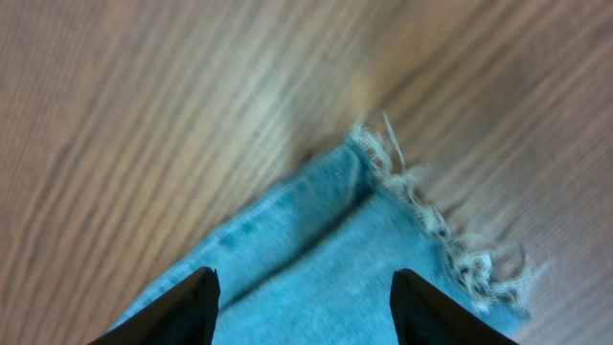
Question: What's the distance to point 62,14 from the camera position?
Answer: 15.8 cm.

Question: What's the distance to point 342,195 from the camera position?
Answer: 16.8 cm.

Question: What's the distance to point 534,286 from the camera position?
Answer: 17.1 cm.

Question: What's the distance to point 146,198 from the camera position?
Answer: 18.2 cm.

